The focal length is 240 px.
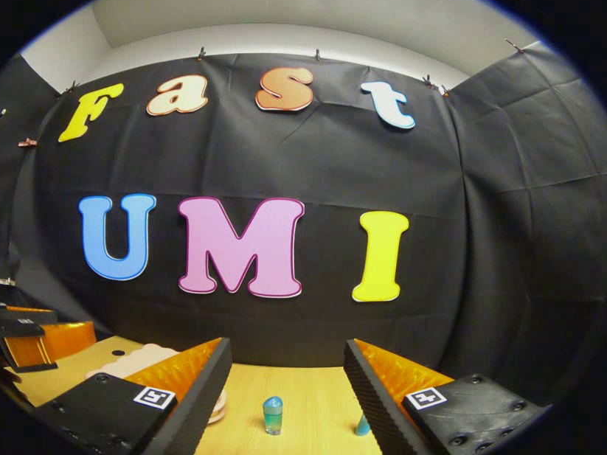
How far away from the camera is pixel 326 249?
2.170ft

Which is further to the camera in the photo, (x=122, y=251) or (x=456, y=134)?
(x=456, y=134)

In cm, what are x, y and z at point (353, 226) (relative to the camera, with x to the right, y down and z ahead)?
(14.7, -0.3, 67.7)

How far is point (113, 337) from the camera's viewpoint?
0.61 metres

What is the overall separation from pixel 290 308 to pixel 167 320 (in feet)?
1.36

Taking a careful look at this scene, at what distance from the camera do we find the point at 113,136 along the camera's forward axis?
0.56 m

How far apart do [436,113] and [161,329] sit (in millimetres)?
1458

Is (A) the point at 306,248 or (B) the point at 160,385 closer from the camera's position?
(B) the point at 160,385

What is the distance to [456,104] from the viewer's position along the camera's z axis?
2.733 feet

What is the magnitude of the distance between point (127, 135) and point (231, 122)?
1.226ft

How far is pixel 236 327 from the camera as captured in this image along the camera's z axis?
25.24 inches

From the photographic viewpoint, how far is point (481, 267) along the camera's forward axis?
676 millimetres

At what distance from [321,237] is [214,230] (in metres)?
0.30

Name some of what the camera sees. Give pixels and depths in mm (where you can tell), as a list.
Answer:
- small blue-green bottle [273,414]: 296 mm
- suitcase [136,362]

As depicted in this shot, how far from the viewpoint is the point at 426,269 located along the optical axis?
69.8cm

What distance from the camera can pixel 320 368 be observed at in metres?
0.69

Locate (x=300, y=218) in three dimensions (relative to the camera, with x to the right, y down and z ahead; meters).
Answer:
(-0.008, -0.028, 0.659)

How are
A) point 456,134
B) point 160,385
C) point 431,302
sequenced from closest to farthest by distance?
point 160,385, point 431,302, point 456,134
